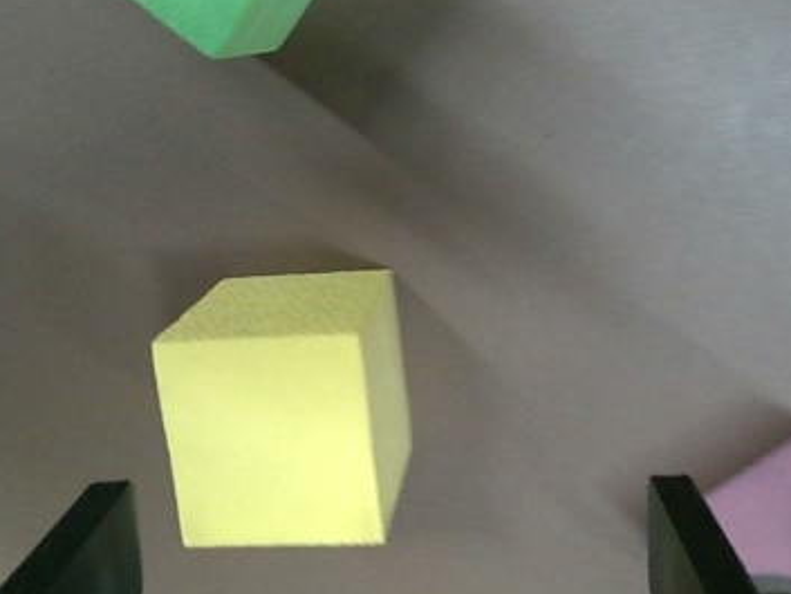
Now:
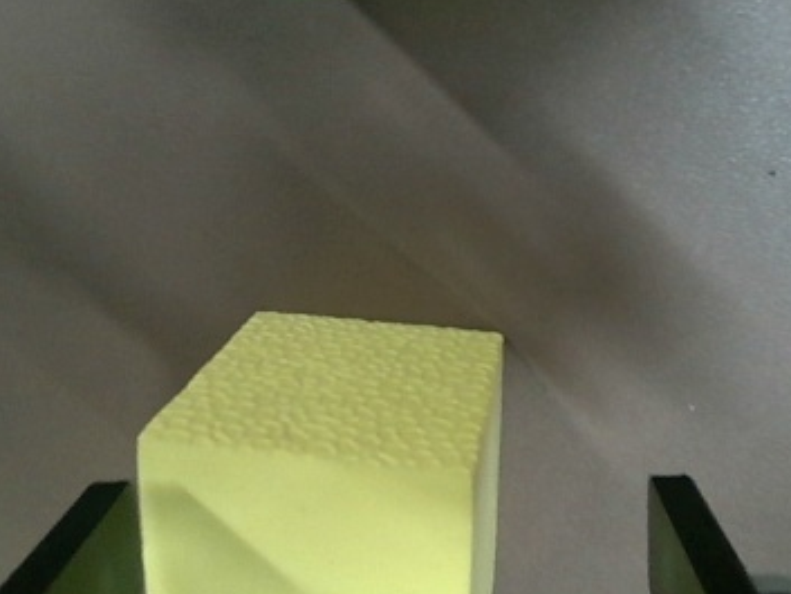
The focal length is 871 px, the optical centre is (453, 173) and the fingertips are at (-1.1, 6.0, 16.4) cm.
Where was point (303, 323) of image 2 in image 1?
[255, 281]
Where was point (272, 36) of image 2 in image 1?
[208, 87]
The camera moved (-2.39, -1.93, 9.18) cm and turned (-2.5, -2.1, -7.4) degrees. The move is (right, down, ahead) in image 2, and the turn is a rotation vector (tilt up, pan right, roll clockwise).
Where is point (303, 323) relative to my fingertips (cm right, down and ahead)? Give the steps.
Same point in image 1: (255, 281)
Lens distortion: small
With the camera's turn undone = (255, 281) rotated by (2.5, 2.1, 7.4) degrees = (279, 218)
Parallax in y = 218 − 323 = -105 px
Pixels from centre = 218 − 173 = 45 px
Depth = (focal length × move down − pixels from centre × move ahead) ÷ parallax = (871 × (-1.93) − 45 × 9.18) ÷ (-105) = (-1681.03 − 413.1) ÷ (-105) = -2094.13 ÷ (-105) = 19.9 cm
Right of the camera = (x − centre x) × depth ÷ focal length = (303 − 453) × 19.9 ÷ 871 = -3.4 cm
Down from the camera = (y − centre y) × depth ÷ focal length = (323 − 173) × 19.9 ÷ 871 = 3.4 cm
Offset = (right, down, depth) − fingertips = (-3.4, 3.4, 19.9) − (-1.1, 6.0, 16.4) = (-2.3, -2.6, 3.5) cm
Between the fingers? no
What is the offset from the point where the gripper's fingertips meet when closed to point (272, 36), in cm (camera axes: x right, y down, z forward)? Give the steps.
Same point in image 1: (208, 87)
Lens distortion: small, but the parallax is too slight for a reliable depth
Depth by eye ≈ 19.0 cm
Right of the camera = (x − centre x) × depth ÷ focal length = (272 − 453) × 19.0 ÷ 871 = -3.9 cm
Down from the camera = (y − centre y) × depth ÷ focal length = (36 − 173) × 19.0 ÷ 871 = -3.0 cm
Offset = (right, down, depth) − fingertips = (-3.9, -3.0, 19.0) − (-1.1, 6.0, 16.4) = (-2.8, -9.0, 2.6) cm
Between the fingers? no
